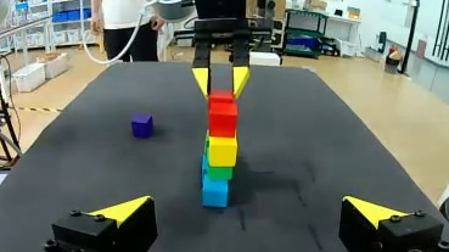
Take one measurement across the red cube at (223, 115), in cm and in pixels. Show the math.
Real size ~ 3.8 cm
Edges: (223, 102), (223, 136)
Size in pixels = 136 - 102 = 34 px
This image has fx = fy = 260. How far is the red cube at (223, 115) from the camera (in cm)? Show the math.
Distance from the camera = focal length * real size / size in pixels = 260 * 3.8 / 34 = 29.1 cm
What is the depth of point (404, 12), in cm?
387.0
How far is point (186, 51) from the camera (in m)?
3.762
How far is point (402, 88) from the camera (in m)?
3.281
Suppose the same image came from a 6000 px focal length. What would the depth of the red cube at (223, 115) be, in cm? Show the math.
Distance from the camera = focal length * real size / size in pixels = 6000 * 3.8 / 34 = 670.6 cm
